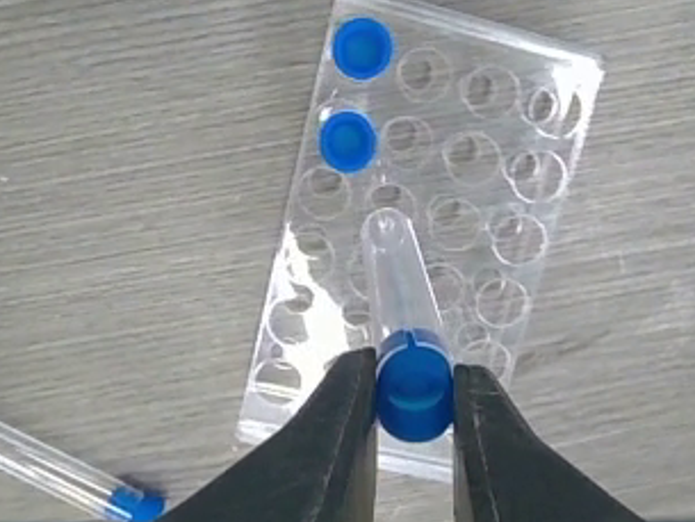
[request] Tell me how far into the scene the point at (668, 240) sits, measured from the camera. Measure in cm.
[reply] 28.3 cm
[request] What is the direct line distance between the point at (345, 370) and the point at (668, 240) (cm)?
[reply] 18.2 cm
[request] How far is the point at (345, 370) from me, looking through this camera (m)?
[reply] 0.137 m
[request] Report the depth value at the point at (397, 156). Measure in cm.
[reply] 27.7 cm
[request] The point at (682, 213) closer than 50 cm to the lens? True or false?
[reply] true
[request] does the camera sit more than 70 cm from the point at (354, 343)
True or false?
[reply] false
